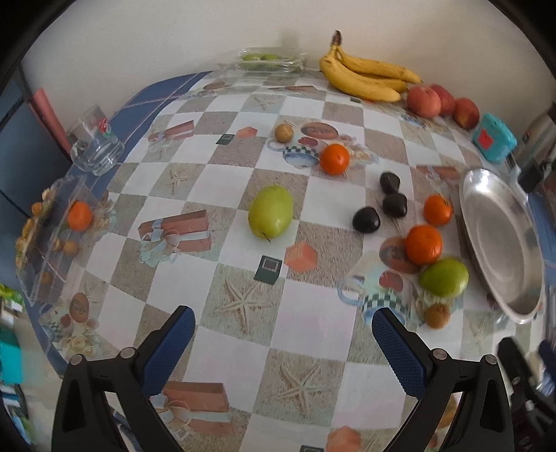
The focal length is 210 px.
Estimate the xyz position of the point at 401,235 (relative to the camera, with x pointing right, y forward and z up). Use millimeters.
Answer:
(129, 203, 10)

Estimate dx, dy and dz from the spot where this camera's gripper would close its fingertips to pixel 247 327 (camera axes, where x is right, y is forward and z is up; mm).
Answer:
(-29, 43, -36)

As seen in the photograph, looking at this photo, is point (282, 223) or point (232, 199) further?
point (232, 199)

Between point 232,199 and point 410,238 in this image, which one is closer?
point 410,238

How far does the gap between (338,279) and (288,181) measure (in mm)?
122

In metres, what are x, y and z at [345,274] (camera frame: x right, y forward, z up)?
(0.058, 0.189, -0.027)

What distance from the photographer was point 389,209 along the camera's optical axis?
201 mm

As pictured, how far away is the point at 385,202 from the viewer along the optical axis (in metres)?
0.204

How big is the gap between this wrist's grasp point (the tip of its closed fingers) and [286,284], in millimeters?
57

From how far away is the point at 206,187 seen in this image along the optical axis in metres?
0.237

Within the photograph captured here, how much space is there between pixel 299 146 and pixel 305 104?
117 mm

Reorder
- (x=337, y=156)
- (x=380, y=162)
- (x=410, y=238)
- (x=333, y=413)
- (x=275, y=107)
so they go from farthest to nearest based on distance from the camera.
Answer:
(x=275, y=107) → (x=380, y=162) → (x=337, y=156) → (x=410, y=238) → (x=333, y=413)

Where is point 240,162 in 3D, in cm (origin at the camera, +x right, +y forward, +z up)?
(-5.2, 25.2, 10.4)

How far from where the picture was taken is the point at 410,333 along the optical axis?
0.077 meters

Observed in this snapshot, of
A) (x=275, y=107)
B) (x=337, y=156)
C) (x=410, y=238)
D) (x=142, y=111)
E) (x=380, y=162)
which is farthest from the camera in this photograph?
(x=142, y=111)

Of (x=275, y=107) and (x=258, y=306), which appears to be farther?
(x=275, y=107)

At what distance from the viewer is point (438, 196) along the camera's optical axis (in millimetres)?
188

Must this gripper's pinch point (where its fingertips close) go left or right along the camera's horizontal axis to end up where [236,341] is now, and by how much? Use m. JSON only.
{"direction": "left", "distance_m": 0.038}

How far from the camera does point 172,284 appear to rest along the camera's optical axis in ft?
0.625

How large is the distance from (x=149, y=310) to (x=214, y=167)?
0.187 metres

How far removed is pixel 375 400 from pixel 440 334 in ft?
0.303

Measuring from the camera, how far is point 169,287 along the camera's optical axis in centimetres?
18.9

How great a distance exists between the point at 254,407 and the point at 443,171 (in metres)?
0.379

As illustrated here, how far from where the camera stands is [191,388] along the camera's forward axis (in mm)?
147

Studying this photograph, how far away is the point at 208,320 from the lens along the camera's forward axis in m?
0.176

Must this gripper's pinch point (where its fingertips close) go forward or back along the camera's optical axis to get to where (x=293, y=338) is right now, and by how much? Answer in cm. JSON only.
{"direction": "forward", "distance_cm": 3.7}

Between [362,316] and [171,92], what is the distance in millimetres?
610
